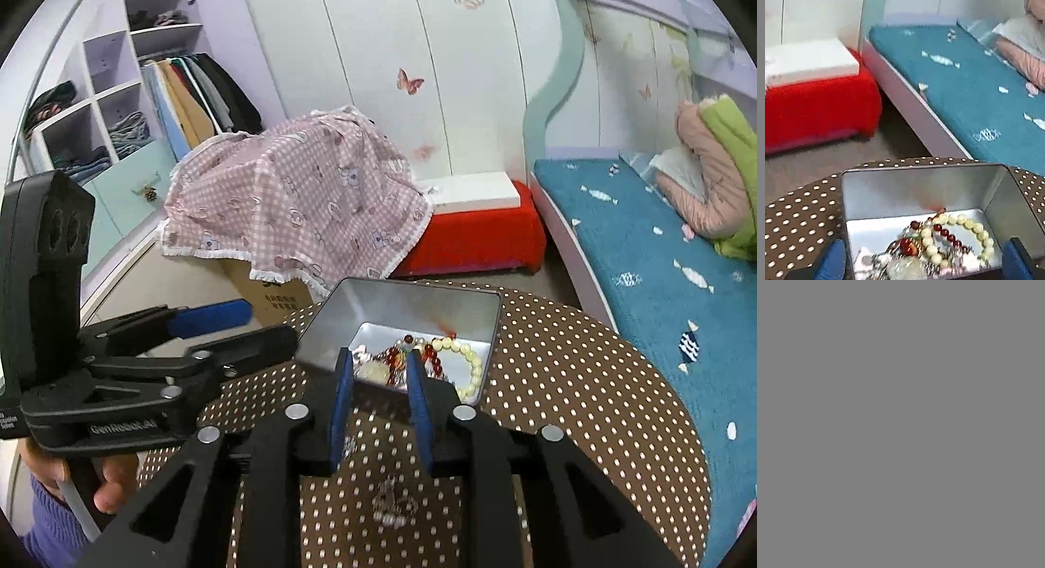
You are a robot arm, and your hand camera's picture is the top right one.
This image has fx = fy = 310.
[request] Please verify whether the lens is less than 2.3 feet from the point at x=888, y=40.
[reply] no
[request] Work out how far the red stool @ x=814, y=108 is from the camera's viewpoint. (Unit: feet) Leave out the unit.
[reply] 3.8
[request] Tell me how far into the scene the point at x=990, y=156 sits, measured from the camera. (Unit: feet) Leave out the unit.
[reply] 2.7
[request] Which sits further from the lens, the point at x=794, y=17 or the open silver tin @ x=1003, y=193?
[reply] point at x=794, y=17
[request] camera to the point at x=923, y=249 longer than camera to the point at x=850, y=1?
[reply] no
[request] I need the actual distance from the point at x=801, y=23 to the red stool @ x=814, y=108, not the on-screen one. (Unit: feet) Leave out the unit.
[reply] 1.4
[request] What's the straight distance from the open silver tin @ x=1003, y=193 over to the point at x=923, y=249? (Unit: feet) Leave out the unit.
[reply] 0.3
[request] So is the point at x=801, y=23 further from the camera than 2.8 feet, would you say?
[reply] yes
